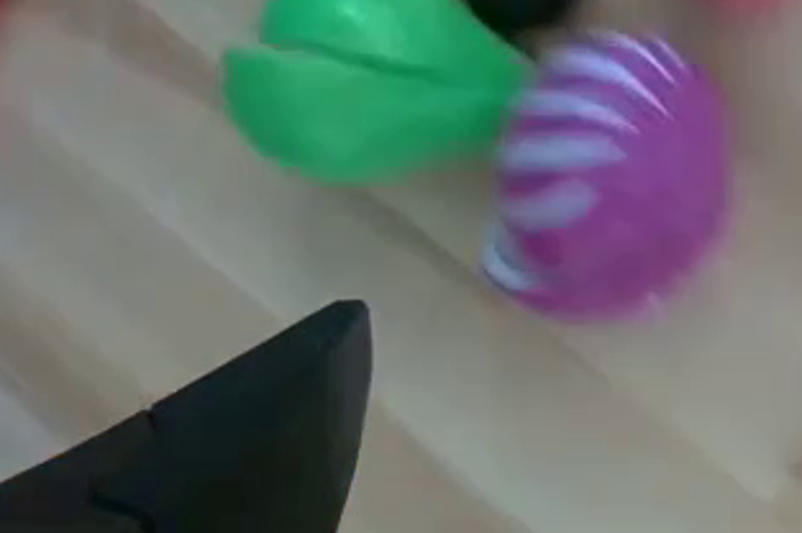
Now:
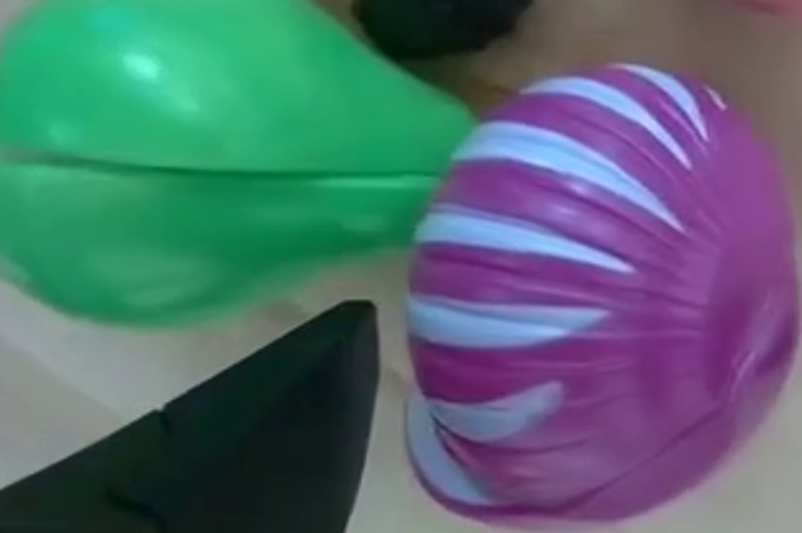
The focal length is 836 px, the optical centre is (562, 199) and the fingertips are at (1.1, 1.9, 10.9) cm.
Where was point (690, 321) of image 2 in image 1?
[668, 174]
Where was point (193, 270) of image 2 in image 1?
[361, 136]
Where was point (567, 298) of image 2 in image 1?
[596, 143]
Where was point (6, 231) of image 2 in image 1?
[257, 93]
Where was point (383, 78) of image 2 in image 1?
[486, 36]
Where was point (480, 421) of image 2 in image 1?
[539, 220]
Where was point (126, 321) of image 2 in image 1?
[313, 166]
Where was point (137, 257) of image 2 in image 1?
[333, 121]
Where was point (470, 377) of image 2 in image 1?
[534, 188]
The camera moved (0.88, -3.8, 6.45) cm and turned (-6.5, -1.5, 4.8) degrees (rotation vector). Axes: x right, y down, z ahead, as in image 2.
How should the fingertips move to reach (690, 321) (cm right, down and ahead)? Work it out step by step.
Match in image 1: (668, 174)
Lens distortion: small
Corrected for the turn = (668, 174) rotated by (6.5, 1.5, -4.8) degrees = (685, 68)
Disparity in y = 68 − 321 = -253 px
Pixels from centre = 68 − 199 = -131 px
Depth = (focal length × move down − pixels from centre × move ahead) ÷ disparity = (836 × (-3.8) − (-131) × 6.45) ÷ (-253) = (-3176.8 − (-844.95)) ÷ (-253) = -2331.85 ÷ (-253) = 9.2 cm
Right of the camera = (x − centre x) × depth ÷ focal length = (690 − 562) × 9.2 ÷ 836 = 1.4 cm
Down from the camera = (y − centre y) × depth ÷ focal length = (321 − 199) × 9.2 ÷ 836 = 1.3 cm
Offset = (right, down, depth) − fingertips = (1.4, 1.3, 9.2) − (1.1, 1.9, 10.9) = (0.3, -0.6, -1.7) cm
Would the fingertips close on that exact spot? maybe
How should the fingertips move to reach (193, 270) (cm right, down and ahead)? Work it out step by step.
Match in image 1: (361, 136)
Lens distortion: small
Corrected for the turn = (361, 136) rotated by (6.5, 1.5, -4.8) degrees = (373, 57)
Disparity in y = 57 − 270 = -213 px
Pixels from centre = 57 − 199 = -142 px
Depth = (focal length × move down − pixels from centre × move ahead) ÷ disparity = (836 × (-3.8) − (-142) × 6.45) ÷ (-213) = (-3176.8 − (-915.9)) ÷ (-213) = -2260.9 ÷ (-213) = 10.6 cm
Right of the camera = (x − centre x) × depth ÷ focal length = (193 − 562) × 10.6 ÷ 836 = -4.7 cm
Down from the camera = (y − centre y) × depth ÷ focal length = (270 − 199) × 10.6 ÷ 836 = 0.9 cm
Offset = (right, down, depth) − fingertips = (-4.7, 0.9, 10.6) − (1.1, 1.9, 10.9) = (-5.8, -1.0, -0.3) cm
Would the fingertips close on that exact spot? no
